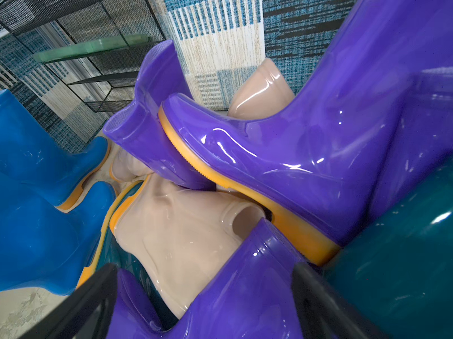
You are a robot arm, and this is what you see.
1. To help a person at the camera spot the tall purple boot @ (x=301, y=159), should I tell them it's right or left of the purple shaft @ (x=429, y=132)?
Left.
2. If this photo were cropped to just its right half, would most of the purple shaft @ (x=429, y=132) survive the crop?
Yes.
